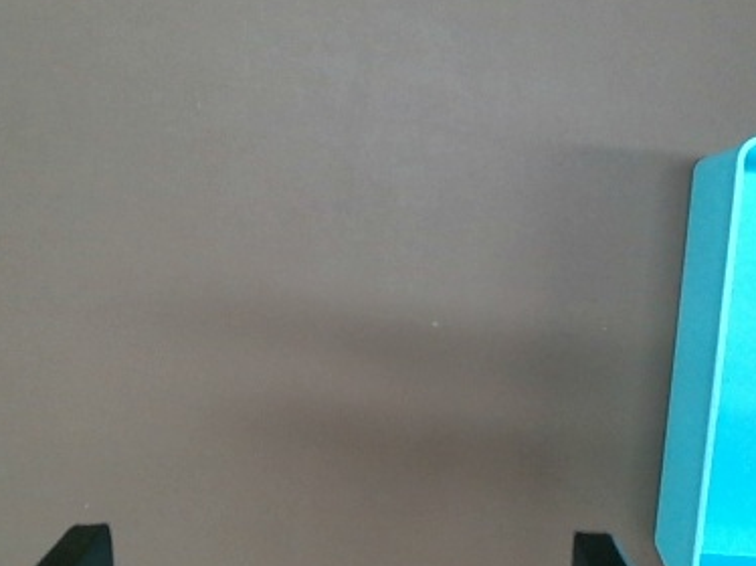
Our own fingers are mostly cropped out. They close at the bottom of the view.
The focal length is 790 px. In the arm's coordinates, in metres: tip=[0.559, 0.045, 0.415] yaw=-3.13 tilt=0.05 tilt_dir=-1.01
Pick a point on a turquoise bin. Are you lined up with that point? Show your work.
Turquoise bin: pixel (700, 364)
Going straight down, the gripper lands at: (395, 304)
Offset right in the image ≈ 0.203 m
Offset up in the image ≈ -0.034 m
Image right, in the arm's axes = (cos(yaw), sin(yaw)) = (cos(-3.13), sin(-3.13)) = (-1.000, -0.012)
Image up, in the arm's axes = (-sin(yaw), cos(yaw)) = (0.012, -1.000)
Move = offset right * image right + offset up * image up = 0.203 * (-1.000, -0.012) + (-0.034) * (0.012, -1.000) = (-0.203, 0.032) m
Target = tip + move = (0.559, 0.045) + (-0.203, 0.032) = (0.356, 0.077) m
Length of the move = sqrt((-0.203)^2 + 0.032^2) = 0.206 m
Lined up (within 0.02 m)? 0.206 >= 0.02, so no
